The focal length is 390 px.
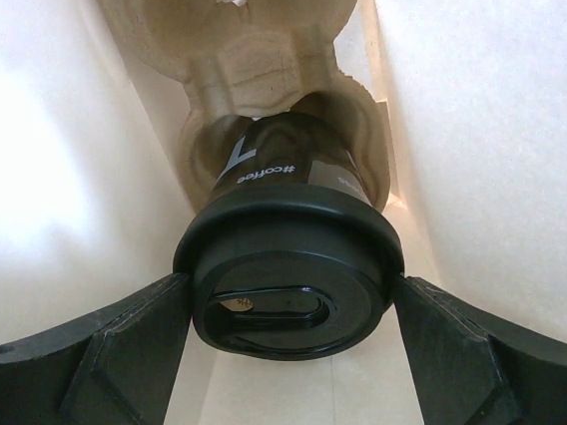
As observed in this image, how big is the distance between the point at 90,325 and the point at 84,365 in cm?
1.2

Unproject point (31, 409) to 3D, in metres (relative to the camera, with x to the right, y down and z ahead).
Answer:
(-0.040, 0.031, 0.062)

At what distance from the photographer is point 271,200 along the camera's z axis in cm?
11.4

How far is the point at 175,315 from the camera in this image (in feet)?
0.367

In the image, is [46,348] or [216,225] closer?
[46,348]

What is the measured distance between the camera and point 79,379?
0.072 meters

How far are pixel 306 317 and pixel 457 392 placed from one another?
0.193 ft

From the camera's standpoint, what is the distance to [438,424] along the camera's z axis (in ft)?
0.300

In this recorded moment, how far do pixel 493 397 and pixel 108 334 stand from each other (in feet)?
0.244

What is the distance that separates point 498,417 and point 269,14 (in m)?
0.139

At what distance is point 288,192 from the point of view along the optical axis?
0.116 metres

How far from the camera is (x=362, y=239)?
120mm

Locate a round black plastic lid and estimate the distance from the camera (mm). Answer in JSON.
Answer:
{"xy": [289, 266], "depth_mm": 113}

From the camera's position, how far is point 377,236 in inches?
4.71

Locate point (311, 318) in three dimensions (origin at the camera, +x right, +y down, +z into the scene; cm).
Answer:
(1.0, 3.6, 13.2)

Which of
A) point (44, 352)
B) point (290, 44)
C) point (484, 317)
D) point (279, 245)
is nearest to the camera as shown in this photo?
point (44, 352)

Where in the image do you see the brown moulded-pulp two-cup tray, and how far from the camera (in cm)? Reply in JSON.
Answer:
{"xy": [239, 53], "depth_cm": 14.6}

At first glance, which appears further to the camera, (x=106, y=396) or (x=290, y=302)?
(x=290, y=302)

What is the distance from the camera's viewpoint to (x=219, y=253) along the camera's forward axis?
4.61 inches
